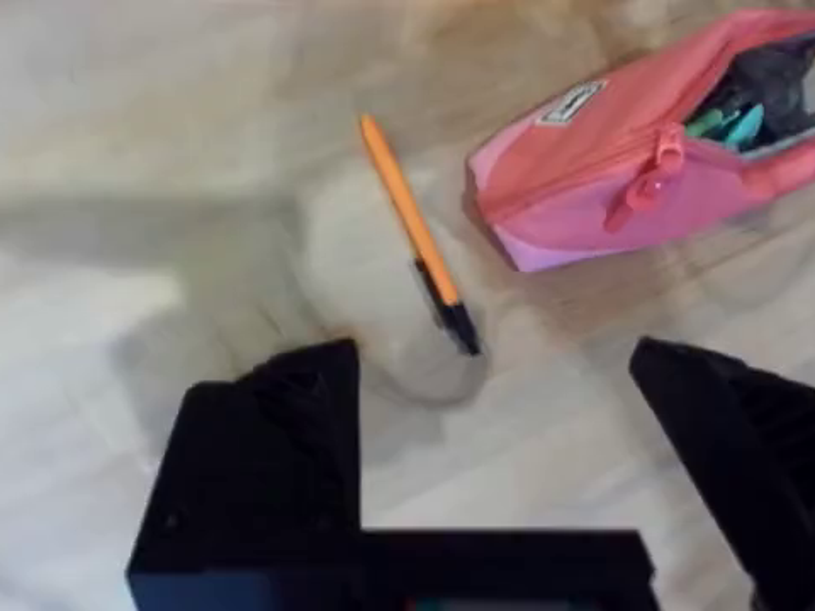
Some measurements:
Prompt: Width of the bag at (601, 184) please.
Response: 94 millimeters

